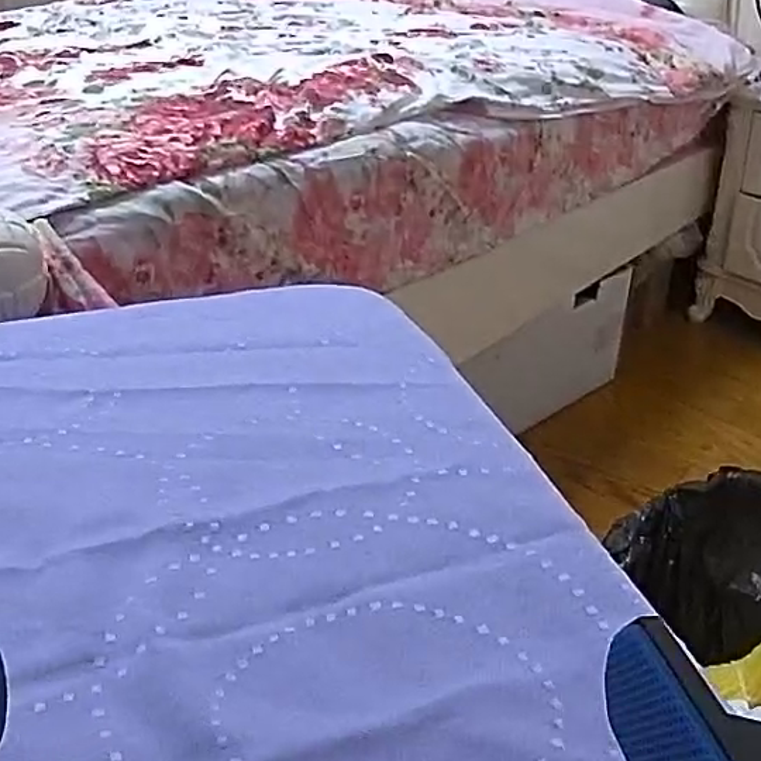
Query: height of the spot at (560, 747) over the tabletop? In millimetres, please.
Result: About 0 millimeters.
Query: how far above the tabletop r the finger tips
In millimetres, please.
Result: About 109 millimeters.
